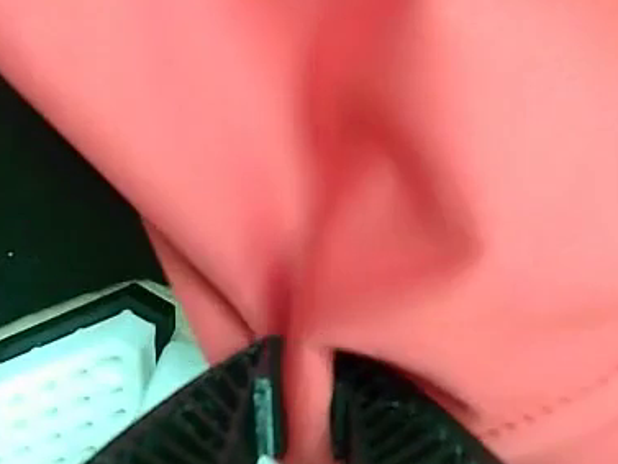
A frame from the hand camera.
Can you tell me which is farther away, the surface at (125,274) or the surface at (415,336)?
The surface at (125,274).

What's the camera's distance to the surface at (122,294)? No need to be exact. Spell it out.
Twenty-one centimetres.

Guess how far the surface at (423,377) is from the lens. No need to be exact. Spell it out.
Twelve centimetres.

